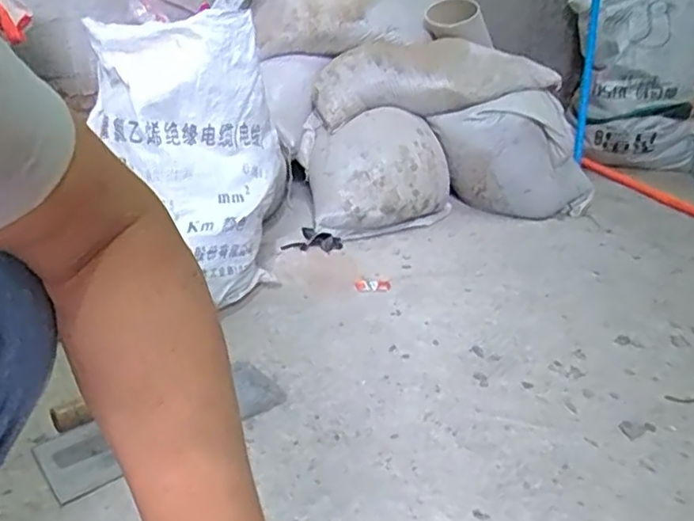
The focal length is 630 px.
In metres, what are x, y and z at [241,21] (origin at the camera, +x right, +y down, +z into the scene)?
(-0.146, -0.330, 0.875)

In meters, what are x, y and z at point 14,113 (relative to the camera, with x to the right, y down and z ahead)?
(-0.142, -0.063, 0.270)

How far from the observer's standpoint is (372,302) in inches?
41.35

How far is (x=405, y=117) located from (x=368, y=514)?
0.813 metres

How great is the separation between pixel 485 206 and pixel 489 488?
791 mm

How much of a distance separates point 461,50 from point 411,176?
311 millimetres

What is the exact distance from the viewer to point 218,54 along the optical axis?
0.882 metres

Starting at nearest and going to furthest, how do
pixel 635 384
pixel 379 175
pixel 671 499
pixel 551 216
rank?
1. pixel 671 499
2. pixel 635 384
3. pixel 379 175
4. pixel 551 216

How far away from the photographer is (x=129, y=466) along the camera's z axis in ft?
0.962

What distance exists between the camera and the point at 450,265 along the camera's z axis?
1.174m

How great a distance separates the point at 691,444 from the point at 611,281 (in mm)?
413

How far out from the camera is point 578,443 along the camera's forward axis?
0.764 metres

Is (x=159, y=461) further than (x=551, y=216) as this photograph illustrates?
No

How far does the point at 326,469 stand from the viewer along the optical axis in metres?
0.706

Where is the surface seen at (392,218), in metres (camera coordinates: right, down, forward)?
(0.093, -0.086, 1.278)

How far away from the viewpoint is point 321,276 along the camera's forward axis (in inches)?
44.24

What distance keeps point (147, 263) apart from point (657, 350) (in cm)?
85.4

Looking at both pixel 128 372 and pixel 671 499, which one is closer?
pixel 128 372

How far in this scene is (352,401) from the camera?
0.812m

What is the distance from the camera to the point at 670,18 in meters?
1.471

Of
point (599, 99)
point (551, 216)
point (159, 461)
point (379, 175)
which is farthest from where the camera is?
point (599, 99)

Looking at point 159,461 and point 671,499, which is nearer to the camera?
point 159,461

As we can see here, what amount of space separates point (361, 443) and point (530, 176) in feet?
2.531
